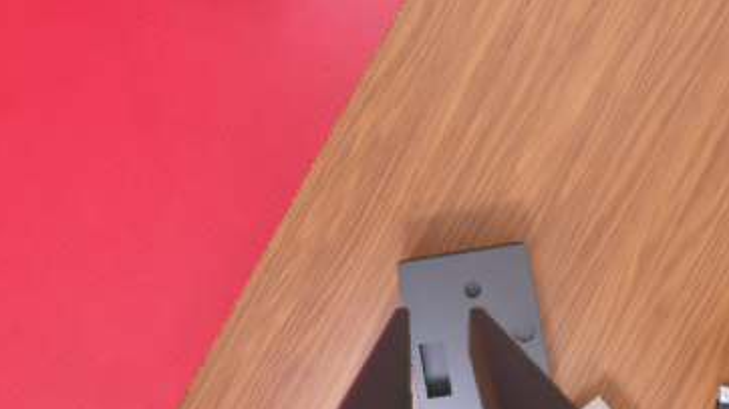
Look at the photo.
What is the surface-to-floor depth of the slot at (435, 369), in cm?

Around 1.7 cm

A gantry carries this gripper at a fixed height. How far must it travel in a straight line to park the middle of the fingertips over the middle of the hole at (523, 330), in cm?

Around 7.8 cm

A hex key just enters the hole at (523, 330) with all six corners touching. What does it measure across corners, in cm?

Around 1.7 cm

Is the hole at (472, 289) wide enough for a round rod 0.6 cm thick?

Yes

